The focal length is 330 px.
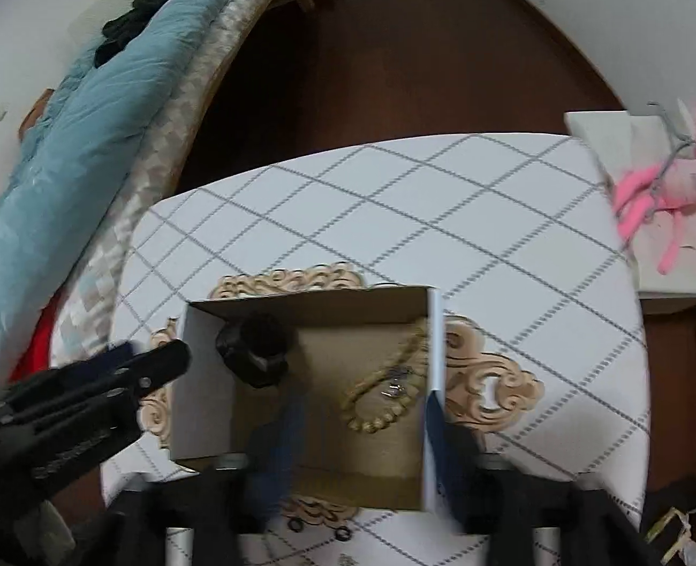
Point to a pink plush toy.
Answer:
(686, 175)

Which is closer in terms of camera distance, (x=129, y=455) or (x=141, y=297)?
(x=129, y=455)

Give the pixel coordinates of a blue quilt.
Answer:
[97, 111]

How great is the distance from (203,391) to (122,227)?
0.35 m

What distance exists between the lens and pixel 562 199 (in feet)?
0.77

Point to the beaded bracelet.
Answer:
(380, 390)

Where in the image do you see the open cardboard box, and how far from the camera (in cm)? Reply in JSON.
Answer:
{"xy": [204, 379], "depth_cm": 22.9}

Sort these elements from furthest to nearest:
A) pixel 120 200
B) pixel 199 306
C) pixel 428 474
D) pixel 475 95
1. pixel 475 95
2. pixel 120 200
3. pixel 199 306
4. pixel 428 474

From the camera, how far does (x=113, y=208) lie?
42.5 centimetres

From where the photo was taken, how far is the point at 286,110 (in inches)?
42.53

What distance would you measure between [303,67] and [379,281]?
130.8cm

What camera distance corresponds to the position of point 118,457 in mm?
283

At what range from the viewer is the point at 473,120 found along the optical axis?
32.85 inches

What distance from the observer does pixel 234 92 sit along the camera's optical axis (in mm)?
1259

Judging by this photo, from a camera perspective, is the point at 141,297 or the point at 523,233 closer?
the point at 523,233

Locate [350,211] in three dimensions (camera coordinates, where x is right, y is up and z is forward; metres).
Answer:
(0.002, 0.063, 0.289)

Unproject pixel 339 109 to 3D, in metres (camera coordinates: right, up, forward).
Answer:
(-0.034, 0.582, 0.999)

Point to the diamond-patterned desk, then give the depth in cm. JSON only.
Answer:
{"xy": [498, 229], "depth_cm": 24.3}

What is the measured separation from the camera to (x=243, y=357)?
21.6cm

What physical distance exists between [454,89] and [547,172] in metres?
0.85

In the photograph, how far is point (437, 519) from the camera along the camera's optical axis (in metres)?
0.18

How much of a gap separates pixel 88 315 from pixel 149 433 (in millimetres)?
216
